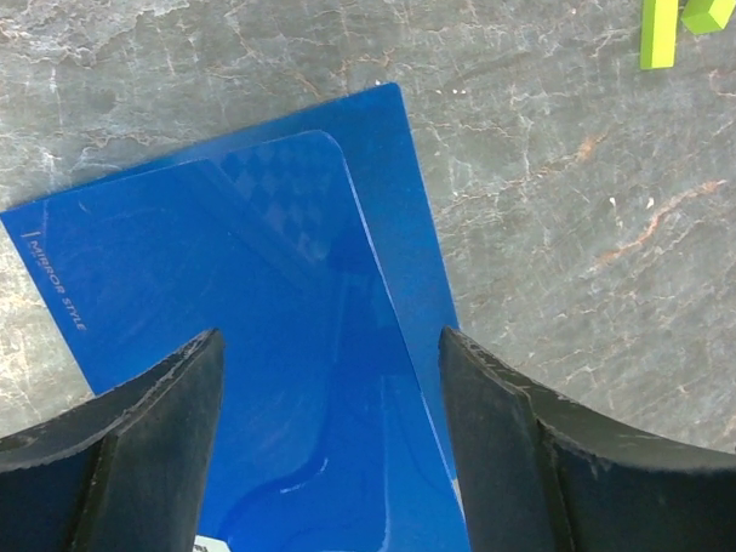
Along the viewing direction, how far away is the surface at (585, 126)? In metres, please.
0.435m

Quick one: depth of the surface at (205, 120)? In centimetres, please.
30.9cm

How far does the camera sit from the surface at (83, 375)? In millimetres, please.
307mm

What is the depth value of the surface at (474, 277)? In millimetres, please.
417mm

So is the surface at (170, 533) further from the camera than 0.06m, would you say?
yes

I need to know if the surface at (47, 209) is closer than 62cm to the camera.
yes

